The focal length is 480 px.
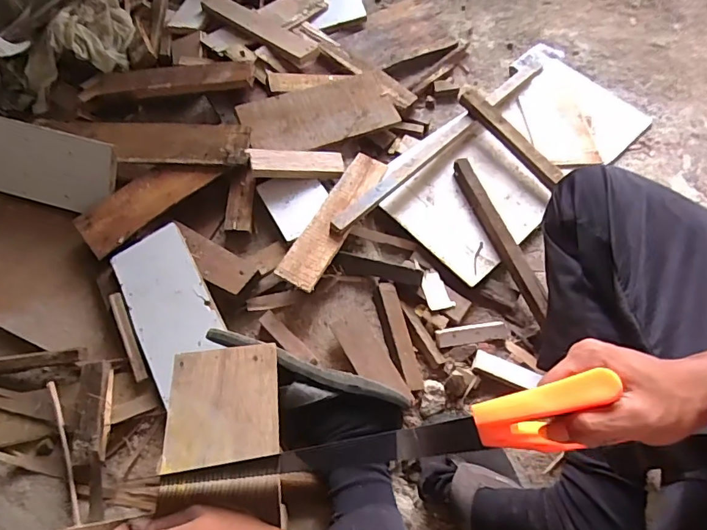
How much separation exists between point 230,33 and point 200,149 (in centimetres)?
33.8

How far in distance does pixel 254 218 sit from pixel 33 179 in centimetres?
41.6

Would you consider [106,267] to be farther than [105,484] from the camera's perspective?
Yes

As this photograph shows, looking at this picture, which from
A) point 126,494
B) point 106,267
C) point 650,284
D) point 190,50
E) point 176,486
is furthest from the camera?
point 190,50

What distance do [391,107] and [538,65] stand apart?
14.09 inches

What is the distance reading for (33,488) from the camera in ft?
2.086

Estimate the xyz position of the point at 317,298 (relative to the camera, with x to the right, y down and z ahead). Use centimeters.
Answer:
(-5.7, 5.3, 74.8)

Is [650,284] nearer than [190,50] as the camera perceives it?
Yes

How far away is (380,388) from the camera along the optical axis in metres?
0.593

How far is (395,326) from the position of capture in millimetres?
728

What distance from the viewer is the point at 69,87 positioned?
980 millimetres

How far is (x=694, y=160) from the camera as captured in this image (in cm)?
91.1

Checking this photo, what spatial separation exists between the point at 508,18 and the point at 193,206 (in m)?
0.852

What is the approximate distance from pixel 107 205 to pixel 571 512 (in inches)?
31.45

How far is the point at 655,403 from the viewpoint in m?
0.316

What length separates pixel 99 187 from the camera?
2.729 feet

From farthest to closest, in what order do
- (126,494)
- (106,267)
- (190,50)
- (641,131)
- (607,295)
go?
(190,50) > (641,131) > (106,267) > (126,494) > (607,295)

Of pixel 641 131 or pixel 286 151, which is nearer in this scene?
pixel 286 151

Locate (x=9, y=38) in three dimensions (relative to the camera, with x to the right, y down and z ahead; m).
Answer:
(-0.668, -0.441, 0.911)

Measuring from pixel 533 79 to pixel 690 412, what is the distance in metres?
0.834

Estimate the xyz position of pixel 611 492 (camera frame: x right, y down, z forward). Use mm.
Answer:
(274, 242, 514)

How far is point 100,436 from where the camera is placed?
0.638 m

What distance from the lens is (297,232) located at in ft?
2.566
